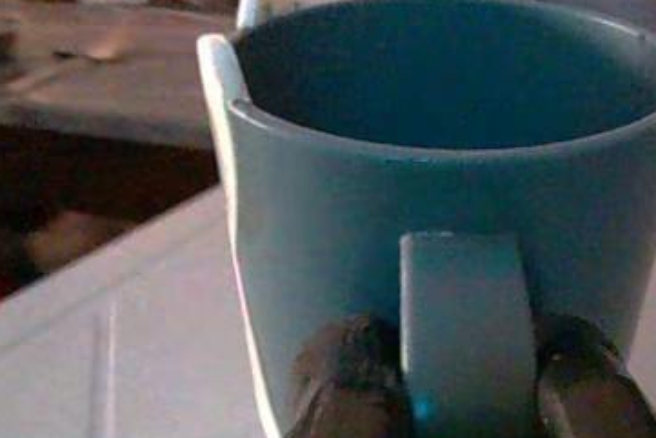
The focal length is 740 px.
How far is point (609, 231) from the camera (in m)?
0.10
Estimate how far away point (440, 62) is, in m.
0.16
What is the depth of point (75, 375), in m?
0.20
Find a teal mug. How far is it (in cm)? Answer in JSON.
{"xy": [447, 166], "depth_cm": 8.5}
